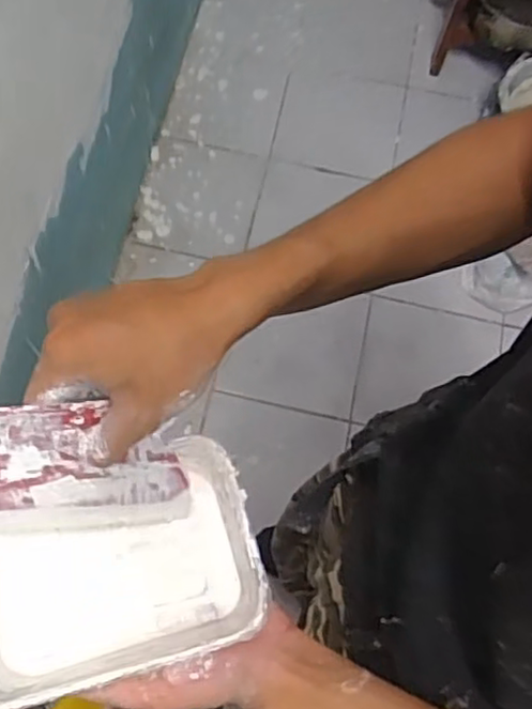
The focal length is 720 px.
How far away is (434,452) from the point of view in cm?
47.2

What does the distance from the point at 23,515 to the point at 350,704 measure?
21.5 cm

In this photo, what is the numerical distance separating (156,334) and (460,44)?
1691 millimetres

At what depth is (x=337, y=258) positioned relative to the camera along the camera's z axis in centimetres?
38.5

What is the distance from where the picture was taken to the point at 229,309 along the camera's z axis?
1.160ft

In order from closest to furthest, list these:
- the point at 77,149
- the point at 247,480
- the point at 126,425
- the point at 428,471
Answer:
the point at 126,425, the point at 428,471, the point at 77,149, the point at 247,480

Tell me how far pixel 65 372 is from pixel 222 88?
1.560 meters

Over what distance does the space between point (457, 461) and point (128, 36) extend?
1.145m

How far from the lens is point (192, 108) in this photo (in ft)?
5.621

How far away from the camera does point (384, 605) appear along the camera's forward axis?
0.514 metres

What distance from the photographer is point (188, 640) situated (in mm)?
415

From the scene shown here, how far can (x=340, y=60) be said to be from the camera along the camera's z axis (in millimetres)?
1834

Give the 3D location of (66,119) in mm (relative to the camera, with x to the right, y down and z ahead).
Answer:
(-309, -365, 1081)

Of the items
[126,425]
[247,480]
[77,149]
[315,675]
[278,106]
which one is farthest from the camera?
[278,106]

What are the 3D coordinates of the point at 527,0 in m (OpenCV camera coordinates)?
(0.612, -0.838, 1.724)

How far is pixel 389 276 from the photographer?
0.418 meters

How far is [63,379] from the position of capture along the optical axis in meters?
0.343

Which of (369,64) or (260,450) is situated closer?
(260,450)

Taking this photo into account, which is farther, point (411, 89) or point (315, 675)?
point (411, 89)

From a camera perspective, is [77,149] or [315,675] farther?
[77,149]

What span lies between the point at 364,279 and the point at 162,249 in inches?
47.09

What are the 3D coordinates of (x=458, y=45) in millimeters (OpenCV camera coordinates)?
(465, -755, 1770)

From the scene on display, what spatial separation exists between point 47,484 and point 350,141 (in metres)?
1.470
